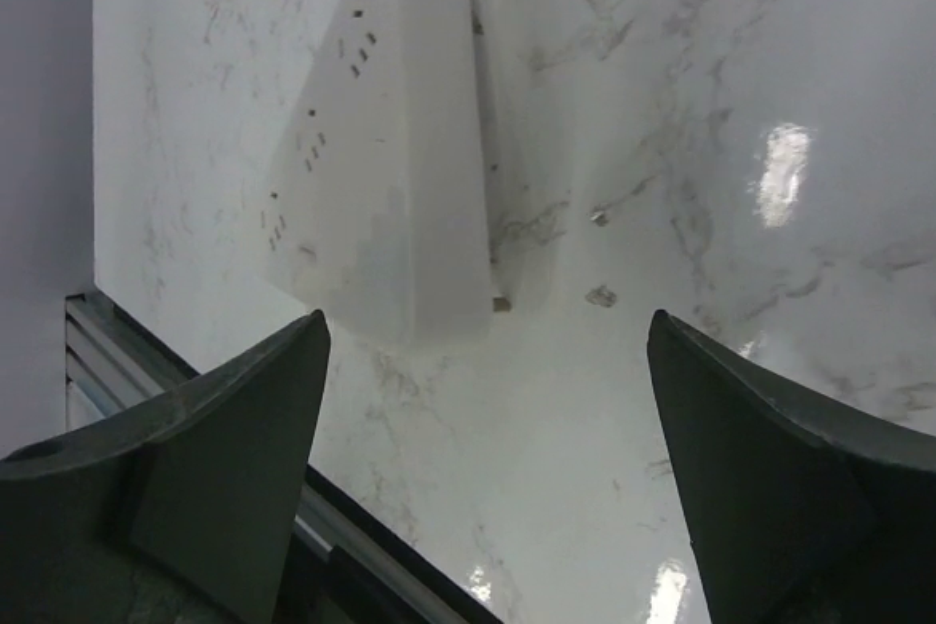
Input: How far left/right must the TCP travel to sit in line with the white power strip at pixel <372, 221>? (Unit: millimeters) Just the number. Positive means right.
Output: -36
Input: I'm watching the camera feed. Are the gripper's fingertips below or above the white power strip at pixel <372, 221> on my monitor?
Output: below
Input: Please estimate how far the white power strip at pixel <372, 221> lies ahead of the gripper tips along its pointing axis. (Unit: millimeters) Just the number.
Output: 50
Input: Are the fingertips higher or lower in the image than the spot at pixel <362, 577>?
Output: higher
